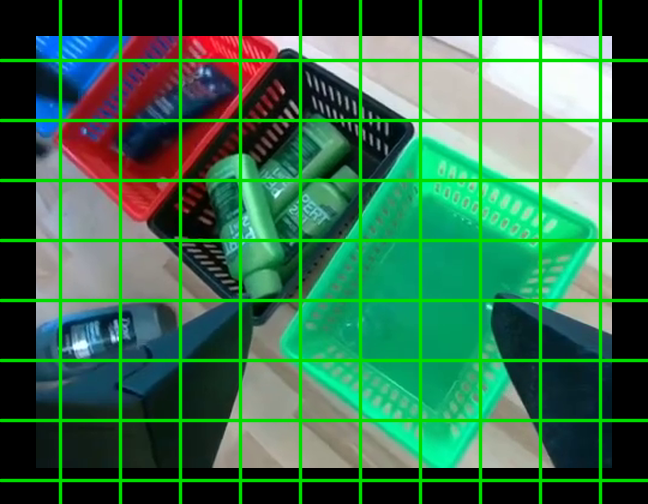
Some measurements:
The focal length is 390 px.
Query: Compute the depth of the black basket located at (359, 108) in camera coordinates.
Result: Roughly 25.5 cm.
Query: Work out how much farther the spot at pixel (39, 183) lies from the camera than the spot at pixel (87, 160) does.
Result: The spot at pixel (39, 183) is farther by 7.6 cm.
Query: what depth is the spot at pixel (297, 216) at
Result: 26.7 cm or so.
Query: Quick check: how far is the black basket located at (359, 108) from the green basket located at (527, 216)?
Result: It comes to 12.5 cm.
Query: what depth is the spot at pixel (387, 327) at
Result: It's roughly 26.5 cm from the lens.
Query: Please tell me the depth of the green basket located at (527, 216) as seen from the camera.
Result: Estimated at 22.1 cm.
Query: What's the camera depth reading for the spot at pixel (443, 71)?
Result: Depth: 29.0 cm.
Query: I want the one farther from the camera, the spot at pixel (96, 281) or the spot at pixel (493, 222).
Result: The spot at pixel (96, 281).
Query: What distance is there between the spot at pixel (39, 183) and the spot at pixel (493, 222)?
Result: Roughly 39.4 cm in a straight line.
